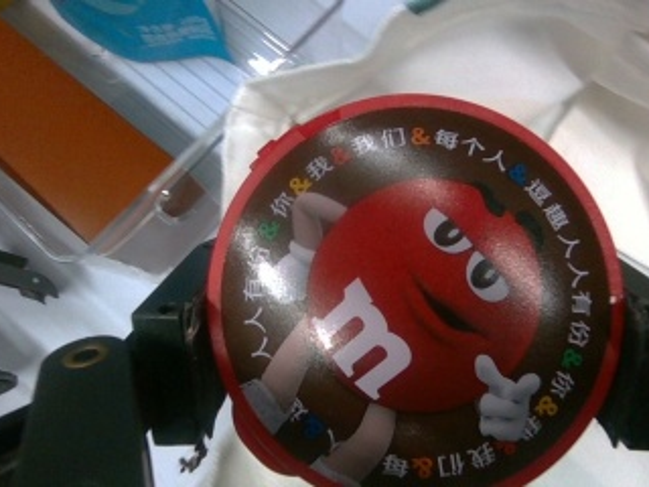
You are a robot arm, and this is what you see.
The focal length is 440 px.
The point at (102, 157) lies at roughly 18.7 cm from the camera.
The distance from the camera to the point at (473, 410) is 7.4 cm.
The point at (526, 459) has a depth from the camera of 7.2 cm.
